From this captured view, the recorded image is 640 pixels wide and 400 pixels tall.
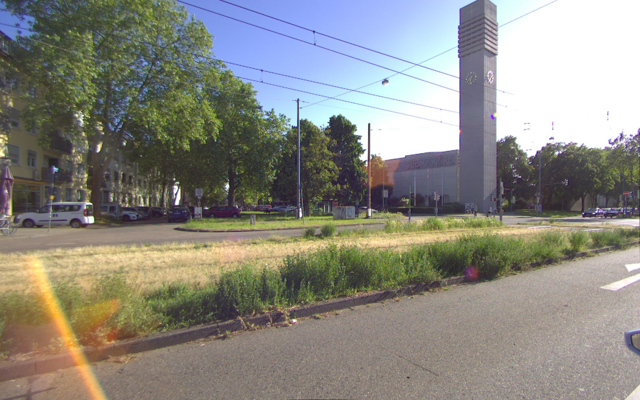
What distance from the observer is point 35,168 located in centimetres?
2903

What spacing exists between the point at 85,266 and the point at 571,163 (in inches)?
3495

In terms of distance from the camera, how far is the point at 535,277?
6.63 meters

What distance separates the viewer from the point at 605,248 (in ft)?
35.1

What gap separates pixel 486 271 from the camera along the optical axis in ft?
22.4

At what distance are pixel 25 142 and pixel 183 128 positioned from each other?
1263 centimetres

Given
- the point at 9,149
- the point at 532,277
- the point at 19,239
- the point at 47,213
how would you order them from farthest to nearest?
the point at 9,149 → the point at 47,213 → the point at 19,239 → the point at 532,277

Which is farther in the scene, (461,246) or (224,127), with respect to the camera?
(224,127)

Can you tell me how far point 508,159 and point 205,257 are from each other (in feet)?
264

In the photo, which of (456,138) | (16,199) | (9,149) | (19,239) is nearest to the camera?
(19,239)

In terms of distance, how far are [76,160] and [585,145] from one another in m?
95.1

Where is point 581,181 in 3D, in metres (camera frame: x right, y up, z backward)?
(56.00, 4.45, -70.92)

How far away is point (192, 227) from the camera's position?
2024 centimetres

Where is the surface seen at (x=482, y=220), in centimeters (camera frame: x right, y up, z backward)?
(1044, -115, -2136)

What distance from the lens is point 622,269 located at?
24.5ft

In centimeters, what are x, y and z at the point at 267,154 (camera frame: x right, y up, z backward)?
(-729, 613, -4358)

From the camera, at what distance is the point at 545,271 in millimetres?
7251

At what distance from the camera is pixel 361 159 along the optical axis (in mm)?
55116

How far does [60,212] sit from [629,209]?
66799 millimetres

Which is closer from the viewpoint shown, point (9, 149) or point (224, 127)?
point (9, 149)

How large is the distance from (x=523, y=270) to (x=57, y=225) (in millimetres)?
27549

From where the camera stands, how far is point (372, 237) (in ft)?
42.0

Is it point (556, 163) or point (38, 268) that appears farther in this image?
point (556, 163)
